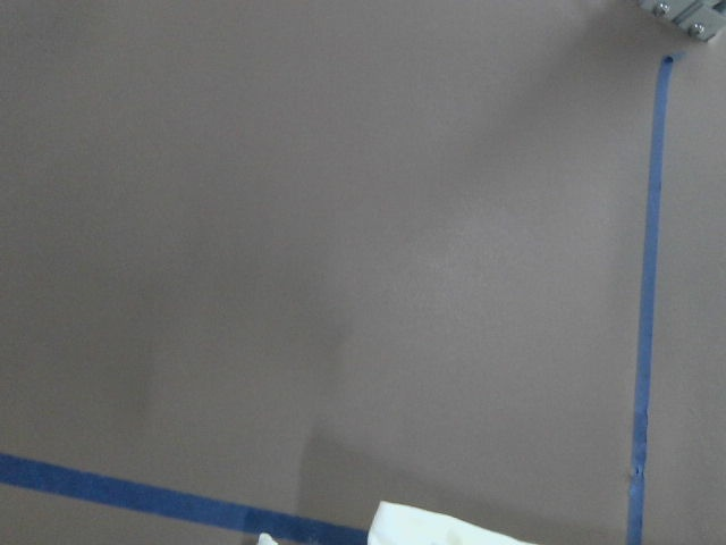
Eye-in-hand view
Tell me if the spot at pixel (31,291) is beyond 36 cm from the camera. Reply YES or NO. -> NO.
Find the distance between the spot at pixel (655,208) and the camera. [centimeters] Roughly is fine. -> Estimated at 33 cm.
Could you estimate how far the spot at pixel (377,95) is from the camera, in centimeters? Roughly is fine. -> Maybe 28 cm.
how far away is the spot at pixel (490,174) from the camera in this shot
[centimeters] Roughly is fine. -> It's about 29 cm away.
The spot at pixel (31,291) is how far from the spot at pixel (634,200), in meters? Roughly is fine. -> Roughly 0.33 m in a straight line.
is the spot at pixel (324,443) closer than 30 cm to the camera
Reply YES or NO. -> YES.
